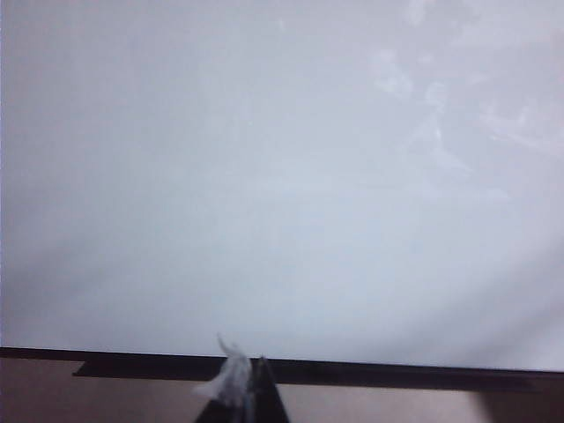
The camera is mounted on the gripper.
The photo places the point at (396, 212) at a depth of 0.45 m.
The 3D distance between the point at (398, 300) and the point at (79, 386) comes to 0.39 m.
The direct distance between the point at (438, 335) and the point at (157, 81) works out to 0.45 m.
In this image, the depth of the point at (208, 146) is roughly 0.41 m.
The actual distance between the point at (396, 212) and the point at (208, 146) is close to 0.22 m.
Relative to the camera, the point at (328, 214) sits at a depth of 0.44 m.
